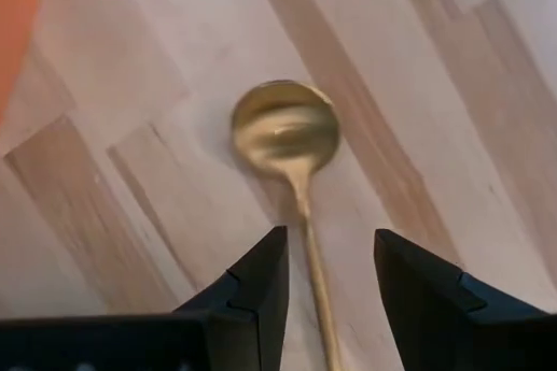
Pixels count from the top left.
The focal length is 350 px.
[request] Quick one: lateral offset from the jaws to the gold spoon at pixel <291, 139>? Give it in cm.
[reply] left 1.7
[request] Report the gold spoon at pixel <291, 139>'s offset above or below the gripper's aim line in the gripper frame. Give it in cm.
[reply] up 2.4
